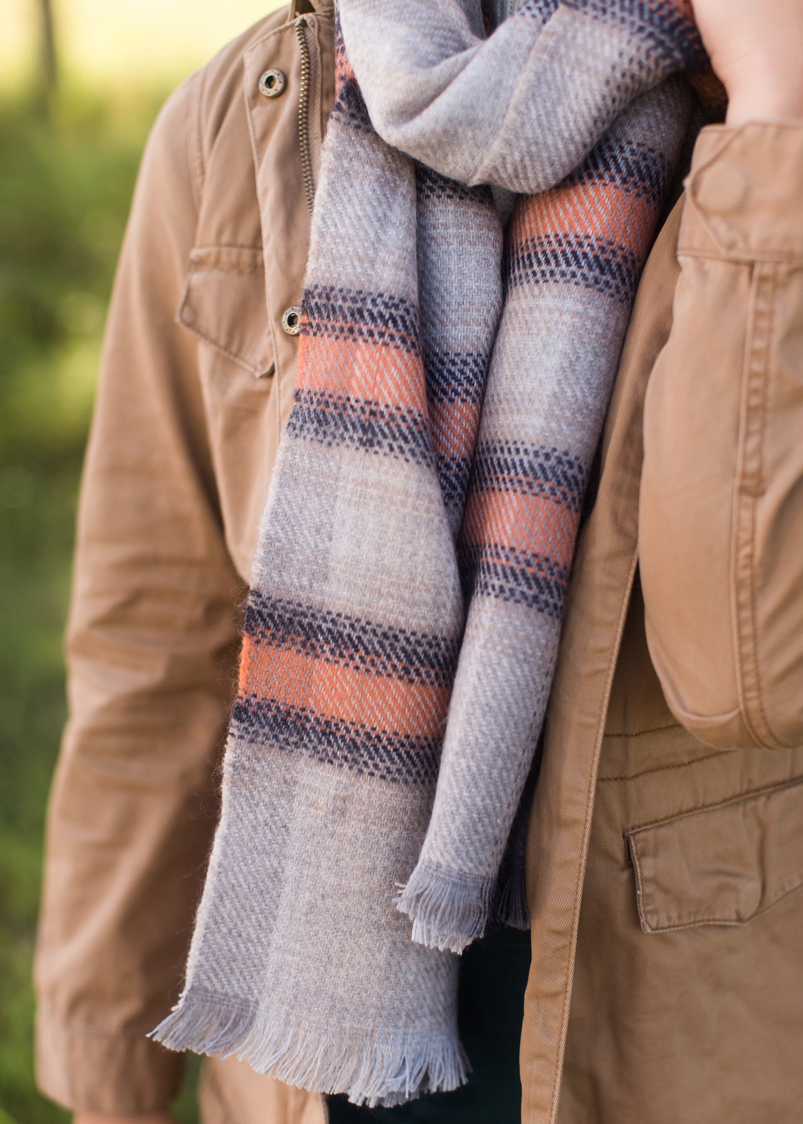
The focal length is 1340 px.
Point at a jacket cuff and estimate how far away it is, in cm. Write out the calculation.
Position in the image: (104, 1068)
Endpoints: (36, 1051), (178, 1087)
Apparent size = sqrt((178 - 36)**2 + (1087 - 1051)**2) = 146 px
True size ~ 9.1 cm
Depth = focal length * true size / apparent size = 1340 * 9.1 / 146 = 83.5 cm
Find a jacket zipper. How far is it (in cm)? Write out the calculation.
Position in the image: (305, 116)
Endpoints: (300, 19), (309, 210)
Apparent size = sqrt((309 - 300)**2 + (210 - 19)**2) = 191 px
True size ~ 10.2 cm
Depth = focal length * true size / apparent size = 1340 * 10.2 / 191 = 71.6 cm
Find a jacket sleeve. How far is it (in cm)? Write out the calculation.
Position in the image: (137, 673)
Endpoints: (106, 1106), (193, 83)
Apparent size = sqrt((193 - 106)**2 + (1106 - 83)**2) = 1027 px
True size ~ 63.0 cm
Depth = focal length * true size / apparent size = 1340 * 63.0 / 1027 = 82.2 cm
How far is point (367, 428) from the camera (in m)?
0.667
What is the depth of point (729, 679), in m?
0.608
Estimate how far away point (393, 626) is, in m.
0.668
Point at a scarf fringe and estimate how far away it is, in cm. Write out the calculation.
Position in the image: (317, 1052)
Endpoints: (160, 1023), (465, 1079)
Apparent size = sqrt((465 - 160)**2 + (1079 - 1023)**2) = 310 px
True size ~ 15.8 cm
Depth = focal length * true size / apparent size = 1340 * 15.8 / 310 = 68.3 cm
